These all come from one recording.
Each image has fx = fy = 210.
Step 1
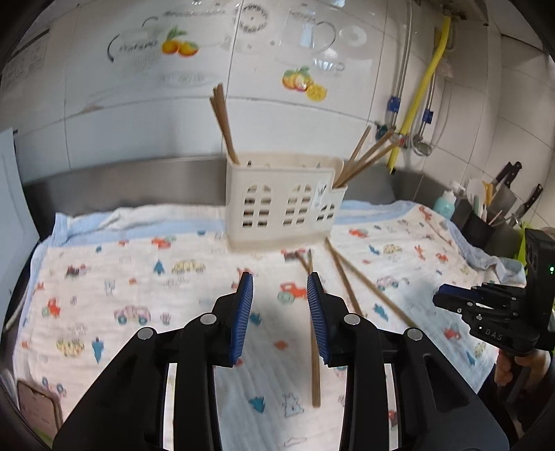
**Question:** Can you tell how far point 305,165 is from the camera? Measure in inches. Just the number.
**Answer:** 13.8

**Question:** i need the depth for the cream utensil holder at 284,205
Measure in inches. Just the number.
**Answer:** 12.0

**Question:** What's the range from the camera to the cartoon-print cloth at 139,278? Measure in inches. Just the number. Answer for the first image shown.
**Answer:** 9.8

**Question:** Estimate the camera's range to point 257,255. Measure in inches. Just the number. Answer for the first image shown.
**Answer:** 13.1

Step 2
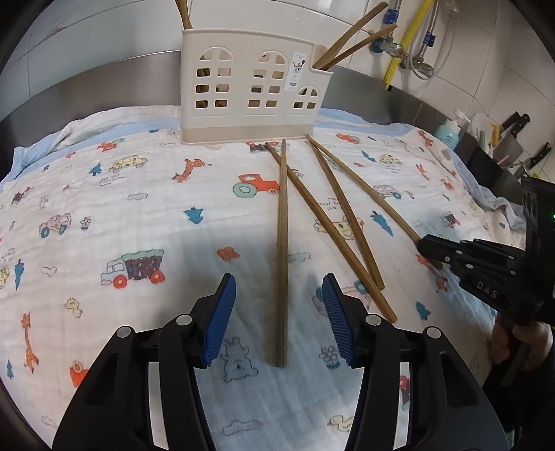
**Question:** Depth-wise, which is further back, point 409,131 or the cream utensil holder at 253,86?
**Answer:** point 409,131

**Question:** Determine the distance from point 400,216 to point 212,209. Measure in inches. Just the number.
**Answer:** 7.6

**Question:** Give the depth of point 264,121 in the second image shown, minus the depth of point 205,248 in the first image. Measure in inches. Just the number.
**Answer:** -3.1

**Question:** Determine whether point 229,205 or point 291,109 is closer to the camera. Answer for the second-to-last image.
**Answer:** point 229,205

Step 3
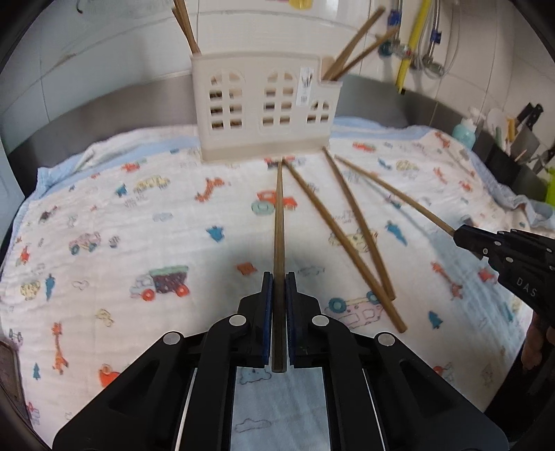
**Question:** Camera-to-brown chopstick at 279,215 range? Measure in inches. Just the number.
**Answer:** 7.5

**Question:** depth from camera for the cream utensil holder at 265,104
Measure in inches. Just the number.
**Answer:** 8.8

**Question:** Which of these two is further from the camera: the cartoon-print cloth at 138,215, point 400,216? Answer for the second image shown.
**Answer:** point 400,216

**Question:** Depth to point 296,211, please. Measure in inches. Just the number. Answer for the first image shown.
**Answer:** 12.7

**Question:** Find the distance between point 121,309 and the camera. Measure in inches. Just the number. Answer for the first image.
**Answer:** 7.9

